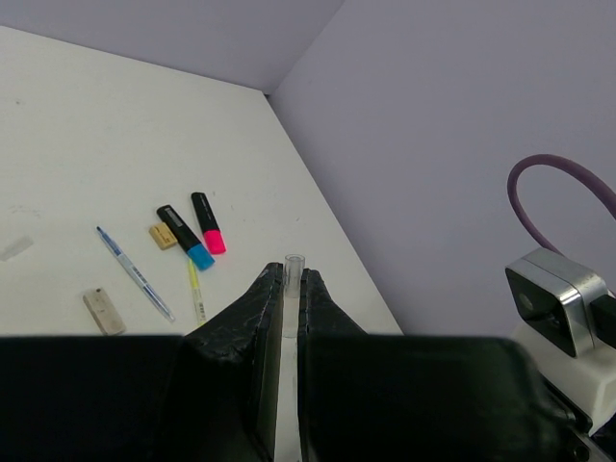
- Measured from the camera, is the surface at (58,247) farther than the surface at (508,444)?
1) Yes
2) No
- 1
- I want to know how far the surface at (187,64) is from the camera.
1) 179.8 cm
2) 280.5 cm
3) 73.9 cm
4) 115.2 cm
- 3
- So how far is the surface at (324,217) from the surface at (414,188)?
1) 35.0 cm
2) 19.1 cm
- 2
- Farther one, the surface at (572,180) or the surface at (61,288)?
1) the surface at (572,180)
2) the surface at (61,288)
- 1
- Please report the distance between the lens and the surface at (414,188).
1) 46.8 cm
2) 75.1 cm
- 2
- please estimate depth for the surface at (324,217)
1) 79.9 cm
2) 127.5 cm
3) 203.3 cm
4) 324.3 cm
- 1
